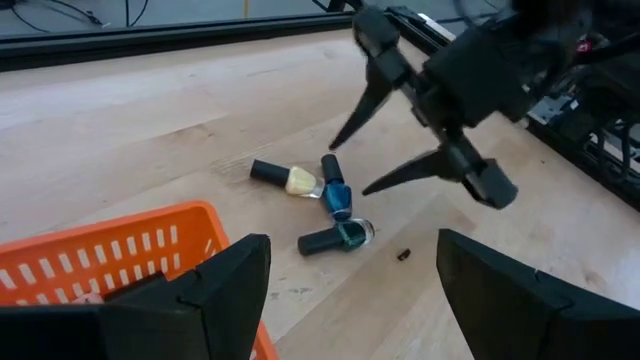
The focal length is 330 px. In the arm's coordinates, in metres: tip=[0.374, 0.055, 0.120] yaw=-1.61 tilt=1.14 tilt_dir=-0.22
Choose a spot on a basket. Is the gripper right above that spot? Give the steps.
Basket: pixel (100, 260)
Where the gripper would land: (264, 347)
Error right in the picture ≈ -0.096 m
Error up in the picture ≈ 0.021 m
Picture right, in the arm's axes = (cos(yaw), sin(yaw)) = (cos(-1.61), sin(-1.61)) = (-0.039, -0.999)
Picture up, in the arm's axes = (-sin(yaw), cos(yaw)) = (0.999, -0.039)
Move = error right × picture right + error up × picture up = -0.096 × (-0.039, -0.999) + 0.021 × (0.999, -0.039) = (0.025, 0.095) m
New position = tip + move = (0.374, 0.055) + (0.025, 0.095) = (0.399, 0.150) m
Length of the move = √(0.025² + 0.095²) = 0.098 m
Lined up (within 0.02 m)? 0.098 ≥ 0.02, so no
